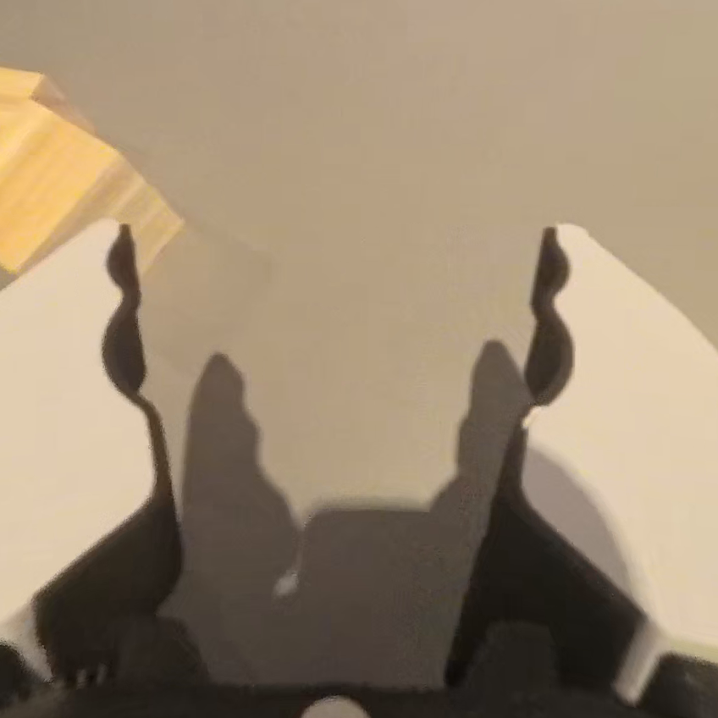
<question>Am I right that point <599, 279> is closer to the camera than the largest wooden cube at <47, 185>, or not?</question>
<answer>yes</answer>
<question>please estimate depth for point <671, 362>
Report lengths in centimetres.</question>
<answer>9.3 cm</answer>
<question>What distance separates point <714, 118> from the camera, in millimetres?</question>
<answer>228 mm</answer>
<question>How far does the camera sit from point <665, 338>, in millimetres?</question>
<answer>97 mm</answer>
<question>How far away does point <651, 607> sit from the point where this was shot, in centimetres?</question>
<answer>6.7 cm</answer>
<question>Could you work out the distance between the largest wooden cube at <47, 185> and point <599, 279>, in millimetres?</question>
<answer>182 mm</answer>
